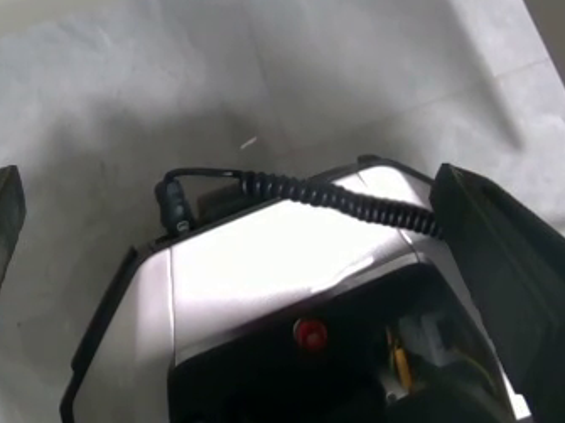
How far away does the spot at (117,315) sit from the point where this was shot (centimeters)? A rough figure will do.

44 centimeters

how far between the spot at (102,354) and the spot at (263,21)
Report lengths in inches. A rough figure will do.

18 inches

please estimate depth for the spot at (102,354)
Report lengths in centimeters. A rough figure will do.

44 centimeters

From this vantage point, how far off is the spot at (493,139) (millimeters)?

817 millimeters

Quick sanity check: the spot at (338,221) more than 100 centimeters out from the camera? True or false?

False

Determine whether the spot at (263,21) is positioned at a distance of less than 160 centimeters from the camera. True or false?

True

